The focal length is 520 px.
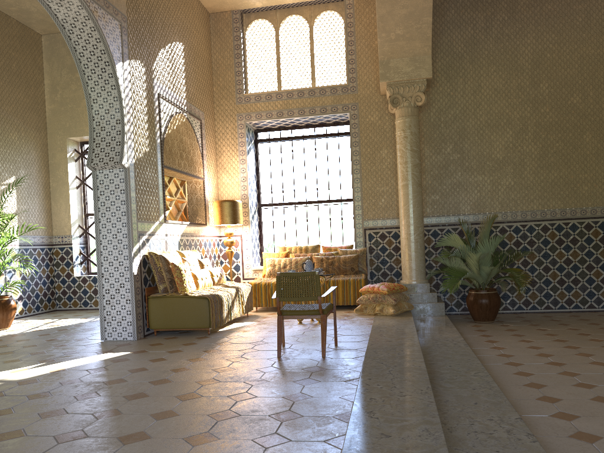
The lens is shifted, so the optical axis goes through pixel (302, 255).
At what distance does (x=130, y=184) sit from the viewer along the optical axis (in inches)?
373

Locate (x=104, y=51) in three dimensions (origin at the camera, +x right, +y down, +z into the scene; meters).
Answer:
(-3.37, -3.48, 8.91)

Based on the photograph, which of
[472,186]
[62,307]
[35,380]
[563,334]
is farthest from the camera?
[62,307]

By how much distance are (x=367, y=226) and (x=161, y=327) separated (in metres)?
6.17

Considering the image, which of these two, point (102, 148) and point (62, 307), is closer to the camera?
point (102, 148)

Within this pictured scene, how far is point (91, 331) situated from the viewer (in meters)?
10.8

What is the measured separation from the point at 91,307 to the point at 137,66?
777cm

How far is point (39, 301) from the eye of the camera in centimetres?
1447

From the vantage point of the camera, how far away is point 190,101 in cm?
1251

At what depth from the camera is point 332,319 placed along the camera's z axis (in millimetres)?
10939

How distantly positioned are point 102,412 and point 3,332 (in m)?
7.51

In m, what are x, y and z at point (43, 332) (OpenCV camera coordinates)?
(-5.40, 1.61, 10.90)

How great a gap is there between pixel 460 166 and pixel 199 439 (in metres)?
10.7

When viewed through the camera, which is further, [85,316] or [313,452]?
[85,316]

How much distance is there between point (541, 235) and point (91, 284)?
12222 millimetres

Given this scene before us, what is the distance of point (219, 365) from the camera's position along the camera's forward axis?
23.2 ft

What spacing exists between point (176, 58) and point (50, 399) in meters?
8.49

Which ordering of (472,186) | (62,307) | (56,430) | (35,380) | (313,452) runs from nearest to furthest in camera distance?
1. (313,452)
2. (56,430)
3. (35,380)
4. (472,186)
5. (62,307)

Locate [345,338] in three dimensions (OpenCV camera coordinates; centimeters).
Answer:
(72, 138, 864)

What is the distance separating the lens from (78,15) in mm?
8447

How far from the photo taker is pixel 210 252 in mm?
13450

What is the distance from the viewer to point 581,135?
12.7 m
